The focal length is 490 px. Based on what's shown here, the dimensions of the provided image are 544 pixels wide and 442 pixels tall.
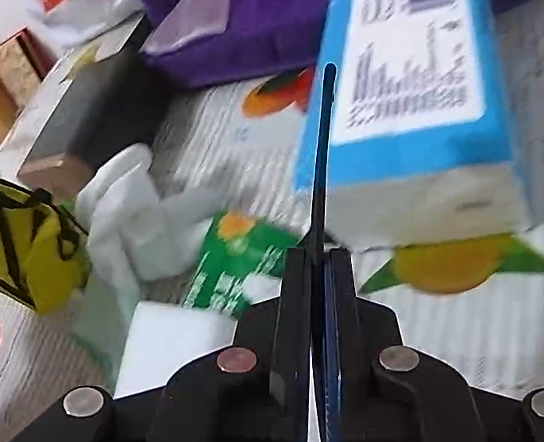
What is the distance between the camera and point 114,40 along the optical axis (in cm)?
57.5

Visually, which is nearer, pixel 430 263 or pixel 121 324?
pixel 430 263

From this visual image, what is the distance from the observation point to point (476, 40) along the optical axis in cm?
18.7

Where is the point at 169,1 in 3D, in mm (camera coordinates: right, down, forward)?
(-118, -237, 493)

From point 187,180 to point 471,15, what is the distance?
21.5 cm

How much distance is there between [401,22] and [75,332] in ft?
0.906

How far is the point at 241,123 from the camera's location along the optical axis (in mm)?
338

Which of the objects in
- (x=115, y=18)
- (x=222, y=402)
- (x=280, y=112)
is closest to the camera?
(x=222, y=402)

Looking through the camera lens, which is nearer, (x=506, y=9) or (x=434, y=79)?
(x=434, y=79)

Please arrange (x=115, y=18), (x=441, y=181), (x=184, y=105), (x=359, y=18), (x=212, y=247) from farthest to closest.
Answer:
(x=115, y=18) → (x=184, y=105) → (x=212, y=247) → (x=359, y=18) → (x=441, y=181)

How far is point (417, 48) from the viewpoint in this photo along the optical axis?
20.2 centimetres

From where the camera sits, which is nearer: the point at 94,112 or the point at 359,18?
the point at 359,18

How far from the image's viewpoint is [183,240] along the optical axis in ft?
0.912

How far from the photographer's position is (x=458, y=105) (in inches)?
6.89

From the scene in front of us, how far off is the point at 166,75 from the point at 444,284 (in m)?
0.286

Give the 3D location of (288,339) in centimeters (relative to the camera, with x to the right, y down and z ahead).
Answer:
(0.3, 2.2, 8.9)

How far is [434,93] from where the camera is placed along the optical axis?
184 mm

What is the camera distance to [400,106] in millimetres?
189

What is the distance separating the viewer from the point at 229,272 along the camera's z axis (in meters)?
0.253

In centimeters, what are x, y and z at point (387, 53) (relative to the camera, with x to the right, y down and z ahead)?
(5.2, -7.6, 20.9)

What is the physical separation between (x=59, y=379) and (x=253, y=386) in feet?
0.863

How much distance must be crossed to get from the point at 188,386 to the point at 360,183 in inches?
4.90

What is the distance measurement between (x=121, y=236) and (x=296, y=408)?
0.673 feet
